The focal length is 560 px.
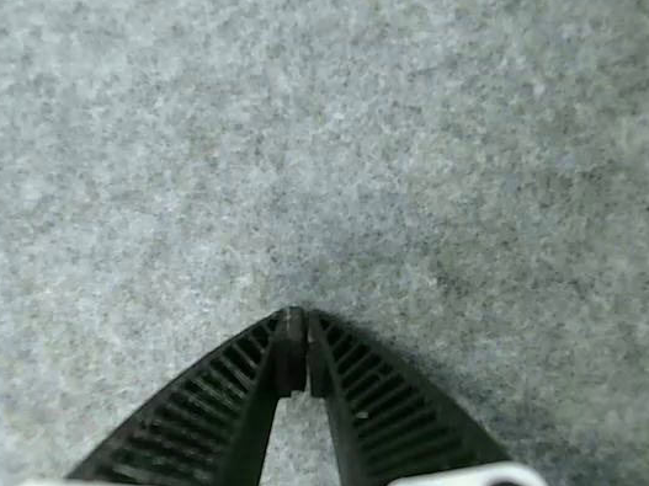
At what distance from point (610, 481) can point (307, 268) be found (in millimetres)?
88

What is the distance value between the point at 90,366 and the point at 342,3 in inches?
4.56

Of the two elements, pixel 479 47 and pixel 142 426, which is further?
pixel 479 47

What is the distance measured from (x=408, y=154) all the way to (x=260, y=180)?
0.124 feet

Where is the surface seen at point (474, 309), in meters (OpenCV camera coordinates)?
(0.036, 0.016, 0.136)

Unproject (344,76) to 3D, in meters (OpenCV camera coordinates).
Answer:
(0.005, -0.041, 0.136)

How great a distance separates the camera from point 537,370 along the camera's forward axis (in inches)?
5.31

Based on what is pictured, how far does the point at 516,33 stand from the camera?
0.129m

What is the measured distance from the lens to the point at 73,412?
15.7cm

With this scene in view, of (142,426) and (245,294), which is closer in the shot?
(142,426)

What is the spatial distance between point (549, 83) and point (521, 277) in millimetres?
46

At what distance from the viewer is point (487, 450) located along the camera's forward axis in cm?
8.5

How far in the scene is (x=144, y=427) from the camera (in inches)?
3.54

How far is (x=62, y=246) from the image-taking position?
152 millimetres

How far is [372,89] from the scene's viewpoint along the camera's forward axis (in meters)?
0.135

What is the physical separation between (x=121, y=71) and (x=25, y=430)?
10.3cm

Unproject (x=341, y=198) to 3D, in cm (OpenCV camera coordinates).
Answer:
(0.4, -1.1, 13.9)

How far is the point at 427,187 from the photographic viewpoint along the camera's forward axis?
0.444ft

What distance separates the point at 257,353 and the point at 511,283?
62mm

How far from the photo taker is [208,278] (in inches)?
5.79
